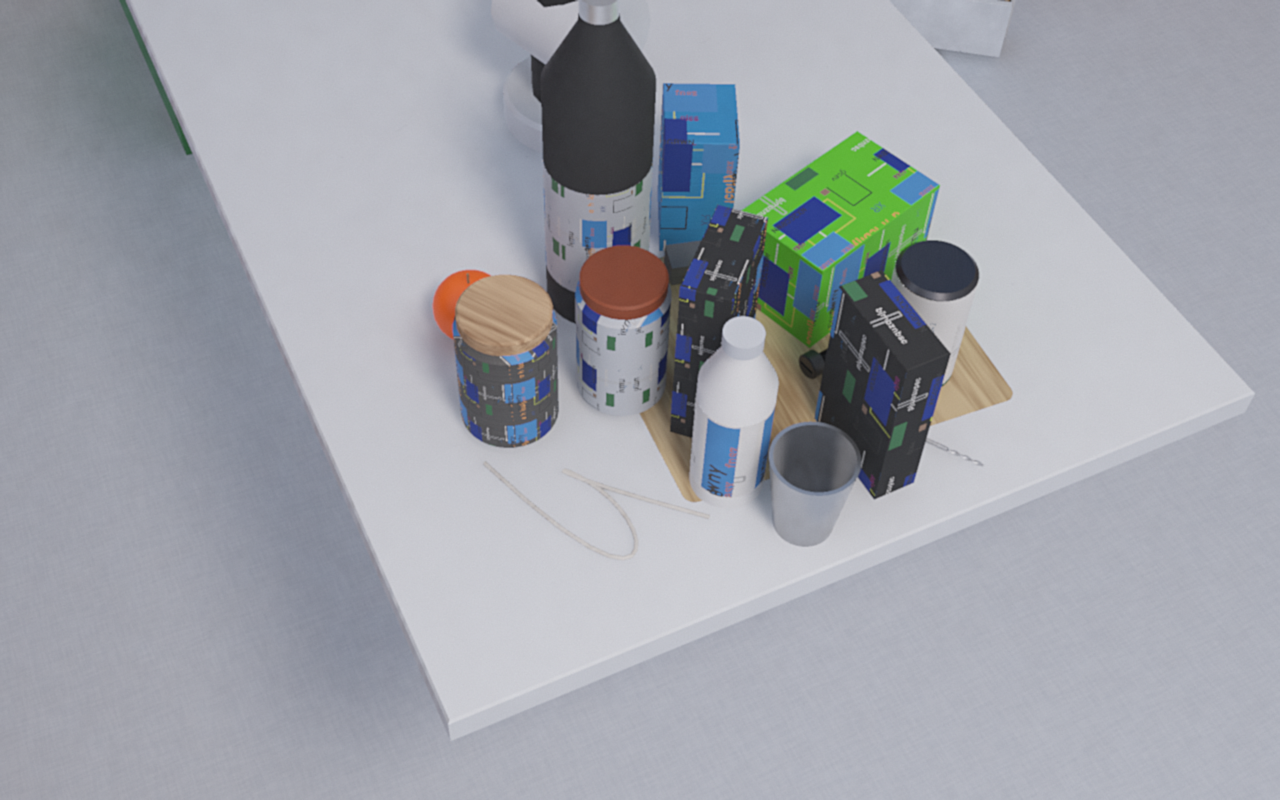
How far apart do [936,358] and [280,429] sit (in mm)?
1259

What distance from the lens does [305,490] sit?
2062 mm

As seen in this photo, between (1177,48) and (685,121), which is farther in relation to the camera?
(1177,48)

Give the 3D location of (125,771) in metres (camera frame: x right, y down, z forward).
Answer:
(-0.606, 0.438, 1.802)

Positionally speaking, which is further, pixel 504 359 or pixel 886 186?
pixel 886 186

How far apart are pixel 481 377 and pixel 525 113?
0.370 m

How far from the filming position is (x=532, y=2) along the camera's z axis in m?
1.355

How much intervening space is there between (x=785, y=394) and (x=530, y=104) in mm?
391

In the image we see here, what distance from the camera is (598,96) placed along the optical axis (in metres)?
1.123

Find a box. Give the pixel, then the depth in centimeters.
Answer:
(714, 300), 110.6 centimeters

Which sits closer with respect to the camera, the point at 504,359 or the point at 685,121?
the point at 504,359

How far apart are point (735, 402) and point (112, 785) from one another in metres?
1.074

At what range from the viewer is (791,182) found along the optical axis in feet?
4.237

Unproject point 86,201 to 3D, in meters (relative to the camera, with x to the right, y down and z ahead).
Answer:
(-0.867, -0.311, 2.395)

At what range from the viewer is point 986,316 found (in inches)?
52.43

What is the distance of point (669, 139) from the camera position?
1.272 m

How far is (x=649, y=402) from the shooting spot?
124.3 centimetres

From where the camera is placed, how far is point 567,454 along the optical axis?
1.225 meters
